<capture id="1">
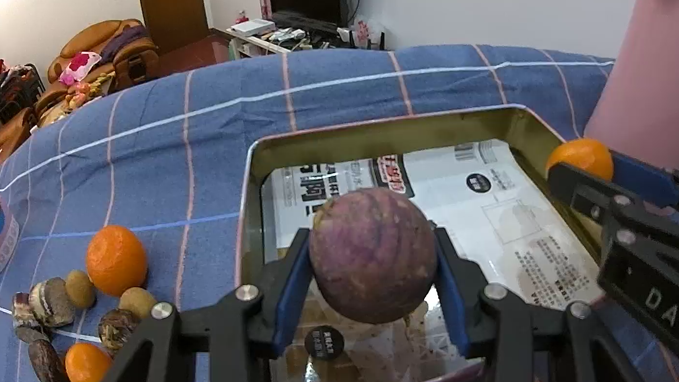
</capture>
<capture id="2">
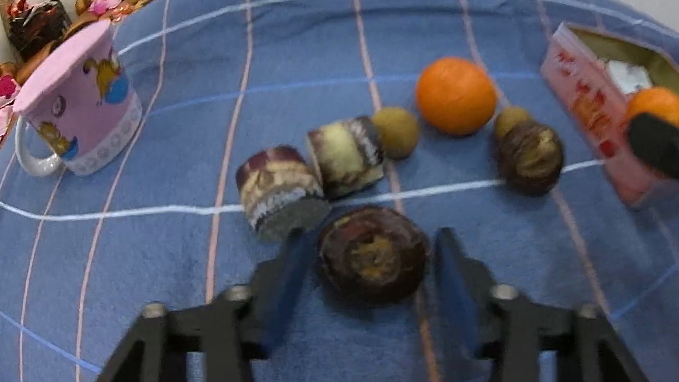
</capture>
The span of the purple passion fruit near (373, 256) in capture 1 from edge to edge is 4 cm.
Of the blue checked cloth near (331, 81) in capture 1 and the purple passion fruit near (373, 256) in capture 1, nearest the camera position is the purple passion fruit.
